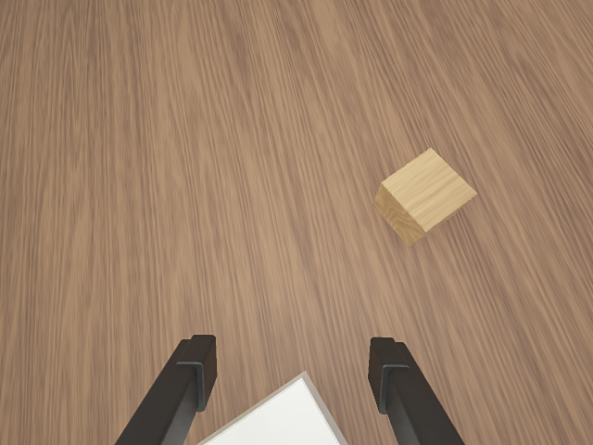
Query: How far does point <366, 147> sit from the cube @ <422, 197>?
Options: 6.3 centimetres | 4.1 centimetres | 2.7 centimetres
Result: 6.3 centimetres
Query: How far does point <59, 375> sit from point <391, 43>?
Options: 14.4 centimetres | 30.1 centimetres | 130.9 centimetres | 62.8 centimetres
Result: 30.1 centimetres
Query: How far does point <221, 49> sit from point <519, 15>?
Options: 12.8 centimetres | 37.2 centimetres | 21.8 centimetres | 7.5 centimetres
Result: 21.8 centimetres
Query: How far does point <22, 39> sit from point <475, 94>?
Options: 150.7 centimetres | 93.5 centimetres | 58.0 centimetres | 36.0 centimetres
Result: 36.0 centimetres
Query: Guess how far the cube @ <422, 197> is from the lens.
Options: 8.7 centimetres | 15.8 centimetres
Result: 15.8 centimetres
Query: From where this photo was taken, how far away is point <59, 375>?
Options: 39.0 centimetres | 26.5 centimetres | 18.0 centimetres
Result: 18.0 centimetres
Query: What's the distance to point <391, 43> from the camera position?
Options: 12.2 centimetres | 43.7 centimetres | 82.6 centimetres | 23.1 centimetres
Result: 23.1 centimetres
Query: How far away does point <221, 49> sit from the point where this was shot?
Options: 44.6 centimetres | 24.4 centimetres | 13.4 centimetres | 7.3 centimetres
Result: 24.4 centimetres
